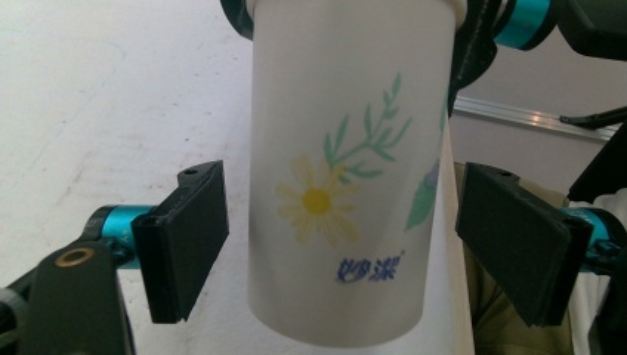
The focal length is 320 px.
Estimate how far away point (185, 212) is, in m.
0.079
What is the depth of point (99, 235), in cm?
7.5
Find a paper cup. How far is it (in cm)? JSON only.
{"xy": [351, 70], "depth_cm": 7.4}
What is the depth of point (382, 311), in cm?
8.8
